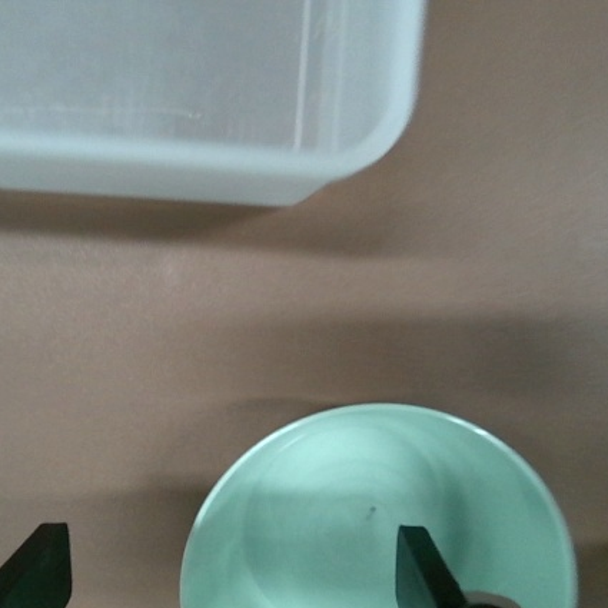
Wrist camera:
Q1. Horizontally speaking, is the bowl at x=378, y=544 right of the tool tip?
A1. yep

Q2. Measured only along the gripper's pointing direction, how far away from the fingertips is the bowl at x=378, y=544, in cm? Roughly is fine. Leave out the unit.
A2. 5

